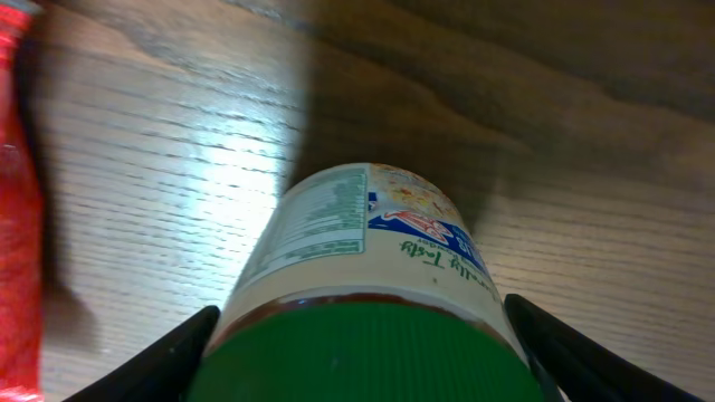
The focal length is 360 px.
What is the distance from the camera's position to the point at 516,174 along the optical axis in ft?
0.366

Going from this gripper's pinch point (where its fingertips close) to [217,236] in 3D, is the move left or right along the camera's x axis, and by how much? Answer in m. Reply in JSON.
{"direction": "left", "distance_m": 0.048}

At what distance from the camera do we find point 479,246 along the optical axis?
124mm

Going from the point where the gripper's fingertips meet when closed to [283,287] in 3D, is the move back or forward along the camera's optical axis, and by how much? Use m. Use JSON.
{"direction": "back", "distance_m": 0.025}

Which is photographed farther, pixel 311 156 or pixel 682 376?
pixel 682 376

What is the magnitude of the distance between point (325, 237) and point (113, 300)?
0.371 feet

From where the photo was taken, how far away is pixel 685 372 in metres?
0.147

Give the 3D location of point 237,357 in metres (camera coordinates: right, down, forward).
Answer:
(-0.020, 0.027, 0.061)

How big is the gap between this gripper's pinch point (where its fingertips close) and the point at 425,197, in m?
0.041

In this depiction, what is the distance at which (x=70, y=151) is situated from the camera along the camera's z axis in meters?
0.114

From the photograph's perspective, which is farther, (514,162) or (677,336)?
(677,336)

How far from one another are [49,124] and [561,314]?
186mm

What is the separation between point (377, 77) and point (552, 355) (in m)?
0.078

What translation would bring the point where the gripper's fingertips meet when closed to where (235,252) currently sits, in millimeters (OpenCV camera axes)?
(-42, -16, 34)

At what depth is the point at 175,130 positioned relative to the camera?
0.109 m

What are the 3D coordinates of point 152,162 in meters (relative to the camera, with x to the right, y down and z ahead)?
(-0.064, -0.012, 0.114)

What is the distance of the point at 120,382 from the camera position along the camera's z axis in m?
0.061

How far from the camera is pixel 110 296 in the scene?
14.1cm

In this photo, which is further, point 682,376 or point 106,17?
point 682,376

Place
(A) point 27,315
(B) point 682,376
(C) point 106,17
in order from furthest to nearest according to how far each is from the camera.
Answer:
(B) point 682,376 > (A) point 27,315 > (C) point 106,17

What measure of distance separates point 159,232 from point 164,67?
0.057m

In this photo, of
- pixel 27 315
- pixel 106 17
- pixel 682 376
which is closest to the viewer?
pixel 106 17

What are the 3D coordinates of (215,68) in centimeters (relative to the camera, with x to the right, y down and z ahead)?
(-3.9, -3.7, 10.1)

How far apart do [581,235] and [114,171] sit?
155 mm

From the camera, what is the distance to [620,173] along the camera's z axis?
11.0 cm

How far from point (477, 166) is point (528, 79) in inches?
1.09

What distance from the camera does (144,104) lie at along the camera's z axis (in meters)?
0.106
